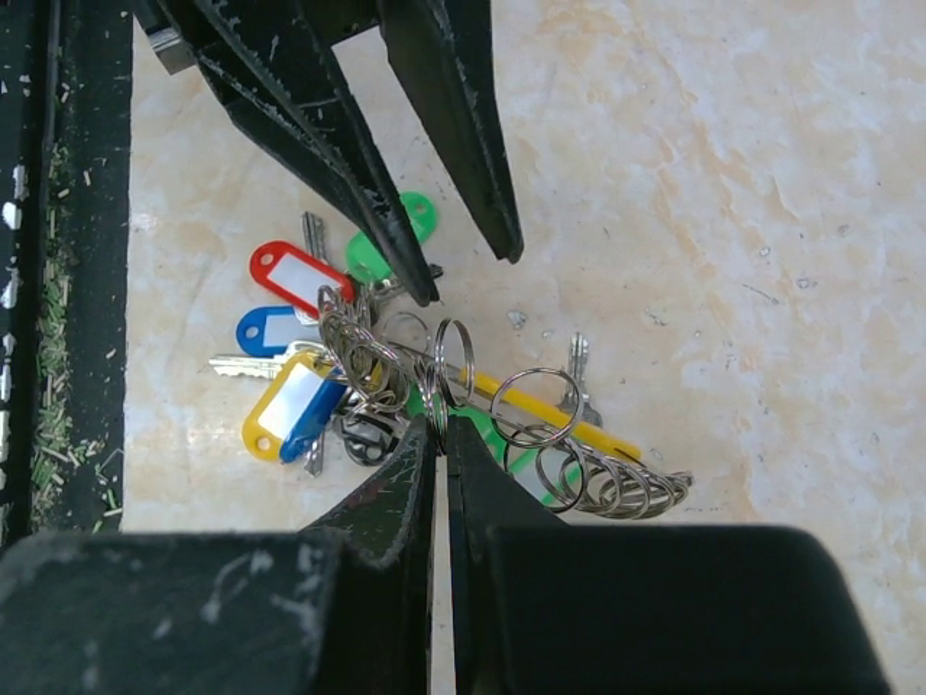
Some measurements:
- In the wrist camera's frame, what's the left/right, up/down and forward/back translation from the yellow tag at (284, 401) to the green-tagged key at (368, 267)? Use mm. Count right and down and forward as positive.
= [+28, -55, +26]
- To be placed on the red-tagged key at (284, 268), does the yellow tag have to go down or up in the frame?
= up
